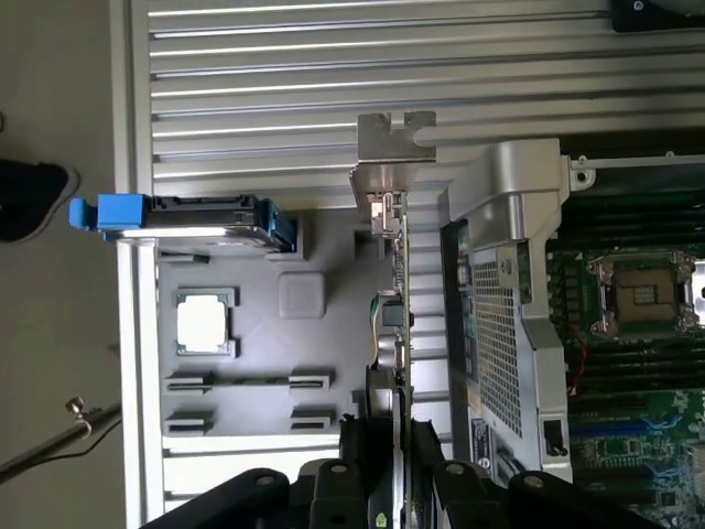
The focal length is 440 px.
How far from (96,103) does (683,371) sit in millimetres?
1481

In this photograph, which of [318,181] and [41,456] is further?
[41,456]

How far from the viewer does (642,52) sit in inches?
16.56

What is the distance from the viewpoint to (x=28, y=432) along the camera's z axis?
1.229 m

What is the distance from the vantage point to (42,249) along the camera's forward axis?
1245 mm

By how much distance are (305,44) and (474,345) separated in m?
0.323

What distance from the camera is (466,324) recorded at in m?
0.381

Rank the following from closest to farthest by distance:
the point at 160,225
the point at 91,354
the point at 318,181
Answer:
1. the point at 160,225
2. the point at 318,181
3. the point at 91,354

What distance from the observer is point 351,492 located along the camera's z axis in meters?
0.095

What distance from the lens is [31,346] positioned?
1.234 meters

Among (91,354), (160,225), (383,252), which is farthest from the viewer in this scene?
(91,354)

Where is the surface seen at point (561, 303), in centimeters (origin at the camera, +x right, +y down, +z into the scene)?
(18.8, 3.1, 38.8)

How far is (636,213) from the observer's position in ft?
1.282

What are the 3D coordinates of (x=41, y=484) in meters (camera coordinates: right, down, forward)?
(-0.886, 0.613, 1.224)

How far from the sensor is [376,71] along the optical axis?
41.8 centimetres

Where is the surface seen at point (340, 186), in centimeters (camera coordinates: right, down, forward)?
(-1.0, -7.9, 41.6)

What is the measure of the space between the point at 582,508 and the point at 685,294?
1.264 ft

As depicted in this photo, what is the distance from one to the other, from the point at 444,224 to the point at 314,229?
119 millimetres

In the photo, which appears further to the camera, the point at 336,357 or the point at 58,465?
the point at 58,465

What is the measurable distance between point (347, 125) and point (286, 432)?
0.966ft

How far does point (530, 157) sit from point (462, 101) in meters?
0.201

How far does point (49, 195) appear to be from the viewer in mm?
1227
